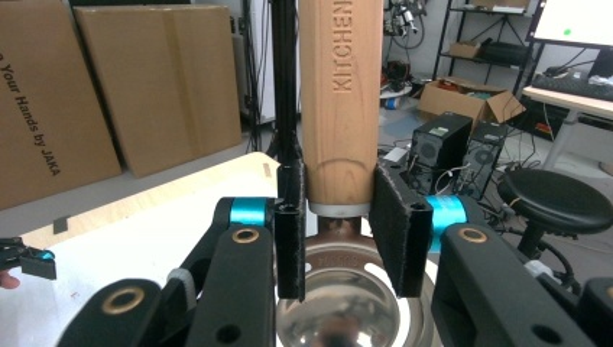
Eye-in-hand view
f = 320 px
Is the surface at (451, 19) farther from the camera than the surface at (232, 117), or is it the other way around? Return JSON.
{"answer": "surface at (451, 19)"}
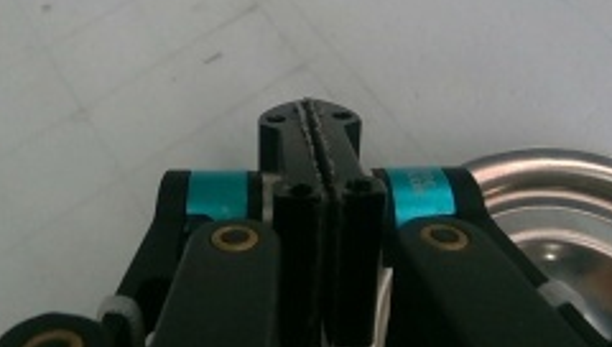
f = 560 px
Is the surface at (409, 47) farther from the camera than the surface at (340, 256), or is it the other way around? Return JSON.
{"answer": "surface at (409, 47)"}
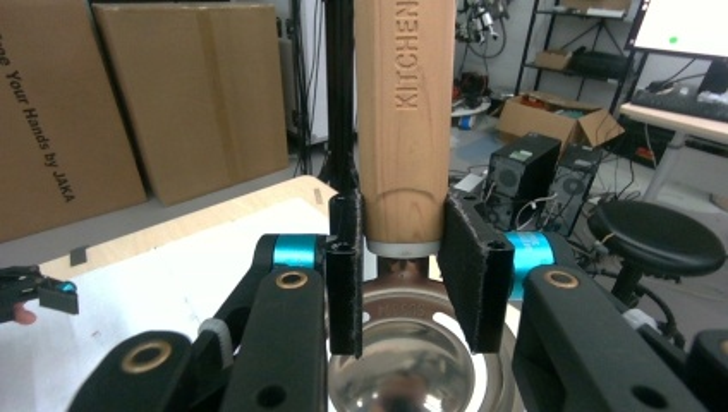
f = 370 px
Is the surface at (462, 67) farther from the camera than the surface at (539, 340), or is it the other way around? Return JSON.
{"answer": "surface at (462, 67)"}
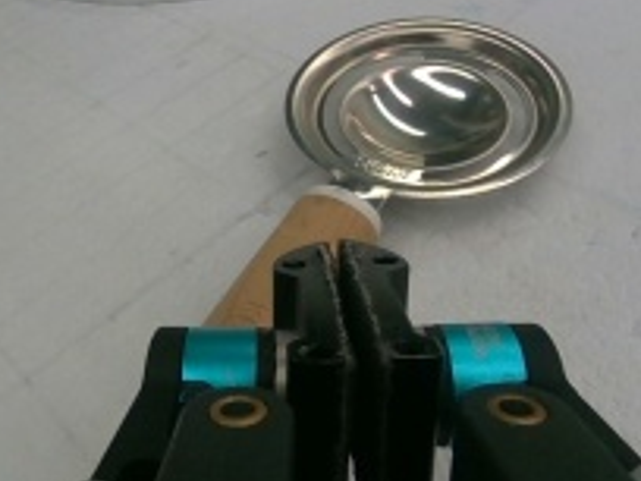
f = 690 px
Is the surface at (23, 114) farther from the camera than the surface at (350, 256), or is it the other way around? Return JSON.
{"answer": "surface at (23, 114)"}
